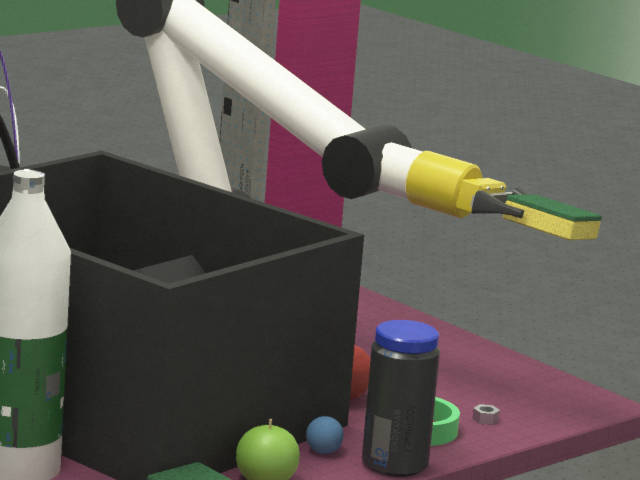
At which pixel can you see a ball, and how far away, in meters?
(324, 435), 2.371 meters

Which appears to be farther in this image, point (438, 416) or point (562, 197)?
point (562, 197)

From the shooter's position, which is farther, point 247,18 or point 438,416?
point 247,18

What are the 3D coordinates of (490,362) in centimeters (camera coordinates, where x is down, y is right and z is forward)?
(14.7, 20.4, 270.5)

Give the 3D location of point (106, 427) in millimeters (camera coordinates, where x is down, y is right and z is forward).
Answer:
(190, -216, 2282)

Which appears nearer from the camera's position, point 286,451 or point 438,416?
point 286,451

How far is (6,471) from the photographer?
2251 millimetres

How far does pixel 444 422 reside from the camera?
2.442 m

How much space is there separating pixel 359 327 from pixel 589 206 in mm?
3436

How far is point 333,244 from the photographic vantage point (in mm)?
2373

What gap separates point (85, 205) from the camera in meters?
2.636

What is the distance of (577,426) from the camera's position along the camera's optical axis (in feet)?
8.291

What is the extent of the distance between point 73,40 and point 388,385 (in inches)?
213.93

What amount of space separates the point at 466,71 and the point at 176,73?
4.923m

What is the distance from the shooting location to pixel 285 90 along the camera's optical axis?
266.7cm

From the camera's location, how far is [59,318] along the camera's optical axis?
7.305 feet

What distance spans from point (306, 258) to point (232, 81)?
0.429m

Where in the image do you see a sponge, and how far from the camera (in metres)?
(554,217), 2.479 metres

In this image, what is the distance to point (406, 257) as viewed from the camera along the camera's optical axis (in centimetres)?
557.9
